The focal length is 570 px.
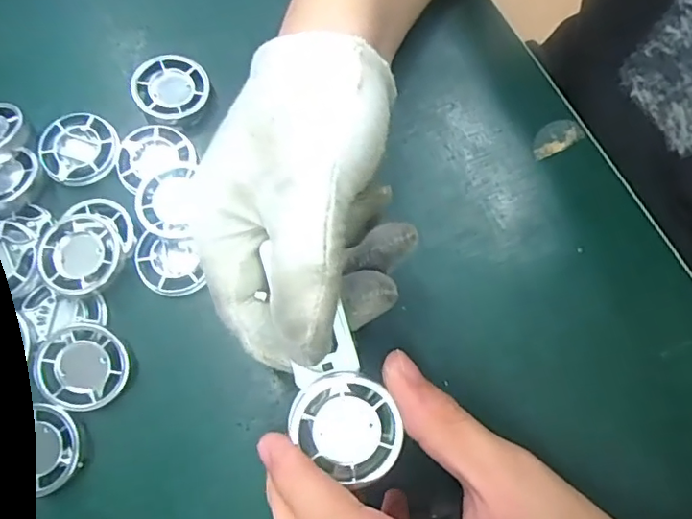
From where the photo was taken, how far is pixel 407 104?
0.306m

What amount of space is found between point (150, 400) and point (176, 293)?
0.174 feet

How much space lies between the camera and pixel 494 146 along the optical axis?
0.303 m

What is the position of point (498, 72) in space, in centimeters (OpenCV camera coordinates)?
(8.6, -10.5, 31.8)

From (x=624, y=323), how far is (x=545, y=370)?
46 mm

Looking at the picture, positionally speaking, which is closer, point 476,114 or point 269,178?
point 269,178

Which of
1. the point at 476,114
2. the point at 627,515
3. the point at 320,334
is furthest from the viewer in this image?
the point at 476,114

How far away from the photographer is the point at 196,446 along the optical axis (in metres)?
0.269

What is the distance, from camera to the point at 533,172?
0.974ft

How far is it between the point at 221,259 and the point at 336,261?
4.5 cm

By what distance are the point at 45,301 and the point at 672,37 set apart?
1.185ft

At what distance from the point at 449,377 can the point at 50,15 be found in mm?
305

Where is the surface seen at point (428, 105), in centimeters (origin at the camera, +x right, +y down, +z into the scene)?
(4.5, -8.4, 30.8)

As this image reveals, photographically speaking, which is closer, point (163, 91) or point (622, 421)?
point (622, 421)

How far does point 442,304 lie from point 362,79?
12.8cm

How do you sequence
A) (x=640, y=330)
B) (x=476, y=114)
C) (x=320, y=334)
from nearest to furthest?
(x=320, y=334) < (x=640, y=330) < (x=476, y=114)

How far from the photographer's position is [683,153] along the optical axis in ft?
1.099

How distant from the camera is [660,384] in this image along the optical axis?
271mm

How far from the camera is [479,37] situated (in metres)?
0.323

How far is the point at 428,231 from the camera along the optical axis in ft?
0.950

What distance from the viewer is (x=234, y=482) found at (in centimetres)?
26.5

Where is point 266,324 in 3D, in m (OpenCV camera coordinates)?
(-0.029, 0.024, 0.210)

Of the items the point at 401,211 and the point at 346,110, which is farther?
the point at 401,211
